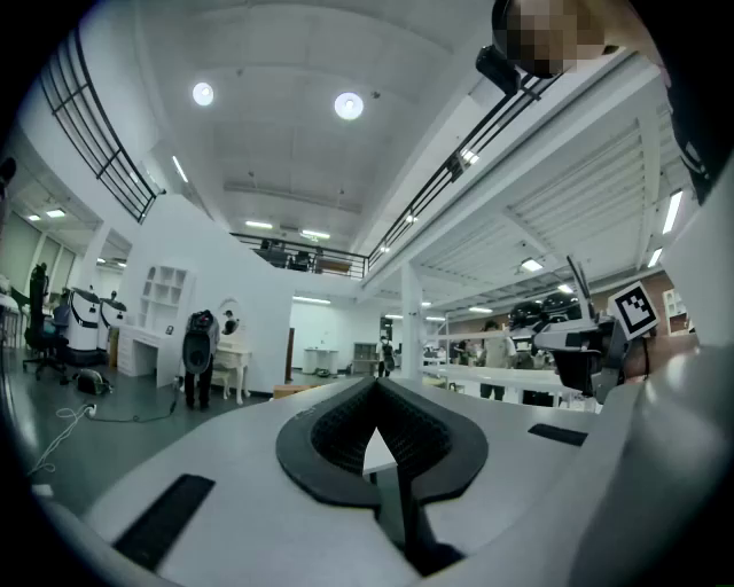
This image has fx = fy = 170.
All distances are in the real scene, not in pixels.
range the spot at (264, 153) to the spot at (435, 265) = 6.22 meters
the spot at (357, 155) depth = 4.54 meters
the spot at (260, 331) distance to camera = 2.64 meters
